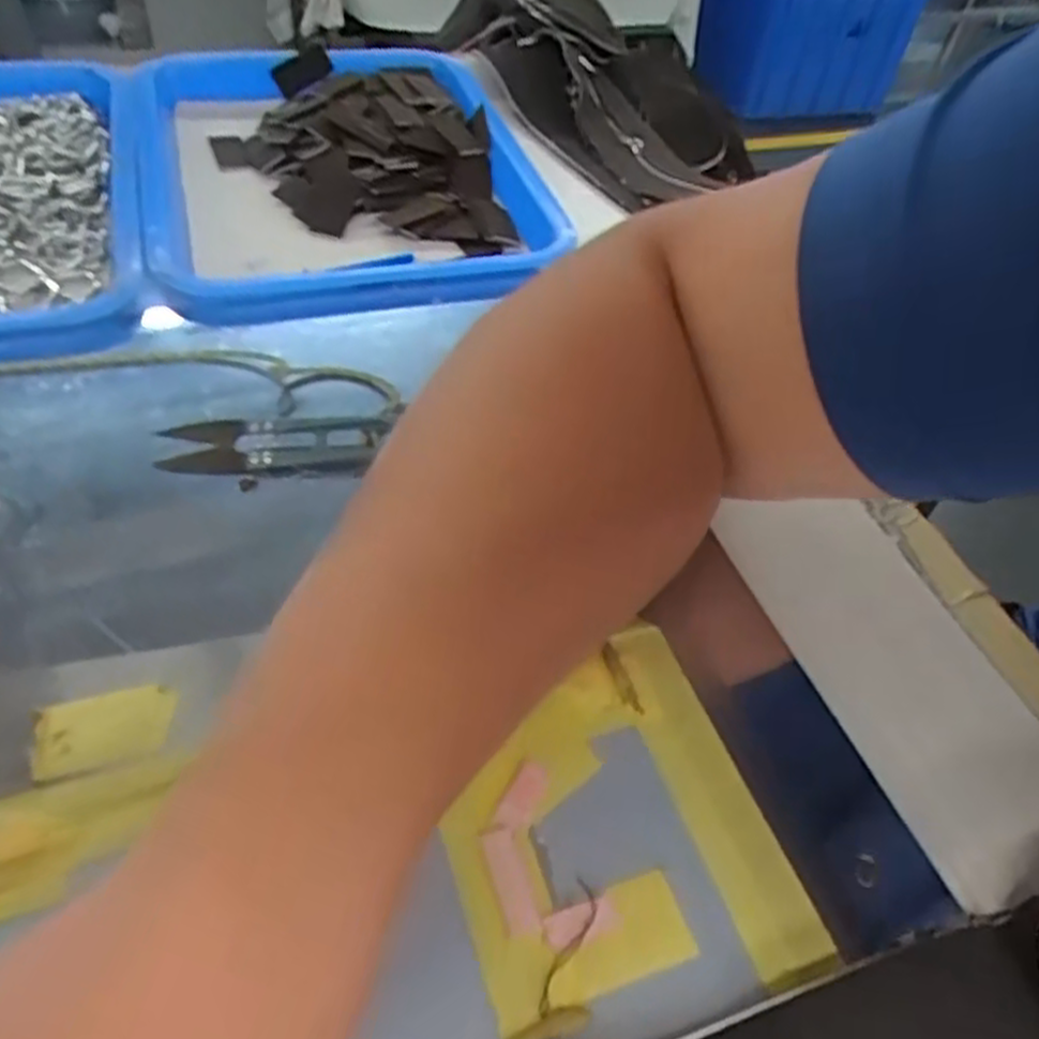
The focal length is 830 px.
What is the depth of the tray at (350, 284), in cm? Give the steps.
Opposite edges: (142, 247), (567, 217)
Real size ≈ 26.0 cm
Apparent size = √((567 - 142)² + (247 - 217)²) = 426 px
Distance = focal length · real size / apparent size = 830 · 26.0 / 426 = 50.7 cm
